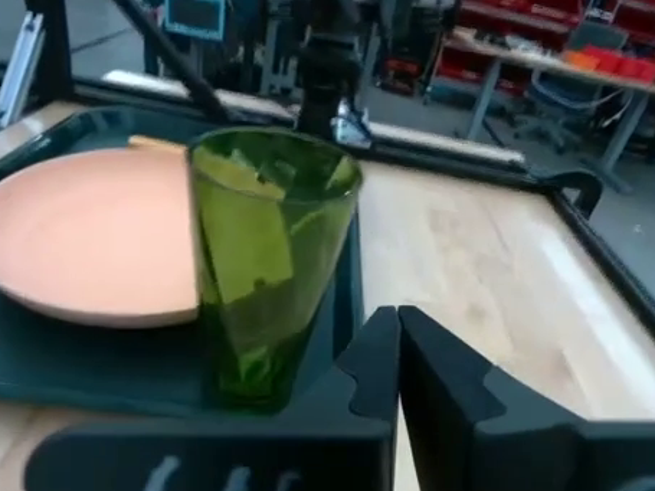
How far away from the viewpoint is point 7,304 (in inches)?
12.83

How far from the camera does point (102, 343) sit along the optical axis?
1.028 feet

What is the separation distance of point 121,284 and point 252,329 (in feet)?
0.520

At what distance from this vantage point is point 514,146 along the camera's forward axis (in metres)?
3.377

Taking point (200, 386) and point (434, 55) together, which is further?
point (434, 55)

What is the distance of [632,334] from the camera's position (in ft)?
1.396

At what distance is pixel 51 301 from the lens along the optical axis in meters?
0.291

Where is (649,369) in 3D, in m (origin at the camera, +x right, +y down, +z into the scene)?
(0.279, 0.107, 0.389)

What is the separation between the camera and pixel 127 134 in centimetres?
57.6

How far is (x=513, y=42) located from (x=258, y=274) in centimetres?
331.3

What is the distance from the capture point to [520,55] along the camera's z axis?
270.3 centimetres

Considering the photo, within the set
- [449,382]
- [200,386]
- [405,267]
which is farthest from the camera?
[405,267]

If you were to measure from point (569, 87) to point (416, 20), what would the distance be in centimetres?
333.7

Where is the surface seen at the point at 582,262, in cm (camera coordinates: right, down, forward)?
(29.3, 2.0, 52.3)

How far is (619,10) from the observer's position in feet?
10.725

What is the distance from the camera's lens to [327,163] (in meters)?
0.258

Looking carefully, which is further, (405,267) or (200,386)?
(405,267)

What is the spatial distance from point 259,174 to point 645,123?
3724 mm

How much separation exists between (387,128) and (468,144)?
0.136m

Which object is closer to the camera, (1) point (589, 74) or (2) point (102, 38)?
(1) point (589, 74)

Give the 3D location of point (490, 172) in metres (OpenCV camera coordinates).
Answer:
(0.235, -0.106, 0.662)

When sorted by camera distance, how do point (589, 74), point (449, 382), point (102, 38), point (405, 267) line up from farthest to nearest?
1. point (102, 38)
2. point (589, 74)
3. point (405, 267)
4. point (449, 382)

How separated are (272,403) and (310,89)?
46.3 cm
